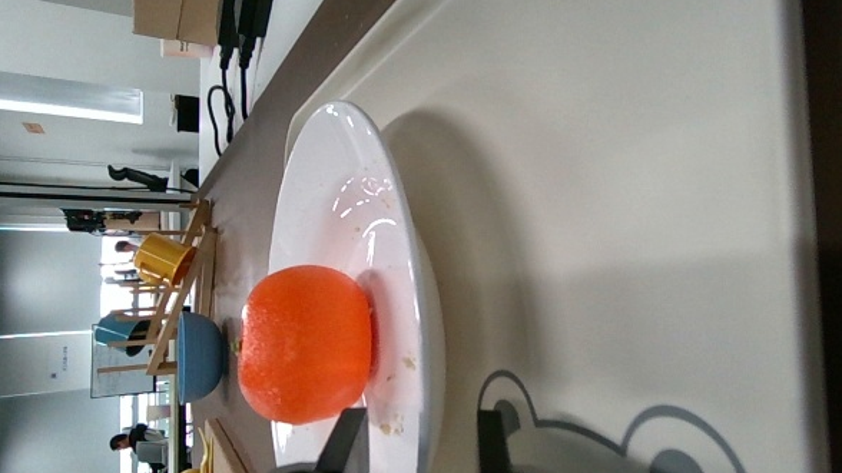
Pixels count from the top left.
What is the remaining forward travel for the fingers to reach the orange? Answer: 3.0 in
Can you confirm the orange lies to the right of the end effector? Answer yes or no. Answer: No
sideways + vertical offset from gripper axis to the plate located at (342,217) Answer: Left: 1.9 in and up: 2.3 in
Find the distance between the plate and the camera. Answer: 11.4 in
